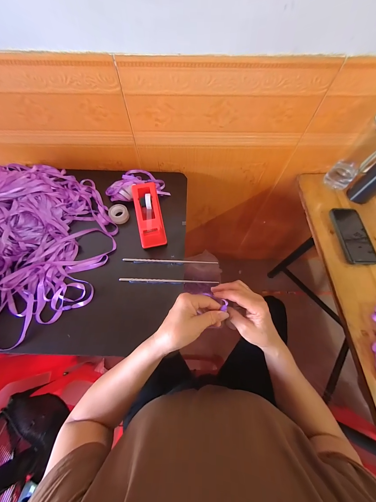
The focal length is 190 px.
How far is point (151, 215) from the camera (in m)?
0.432
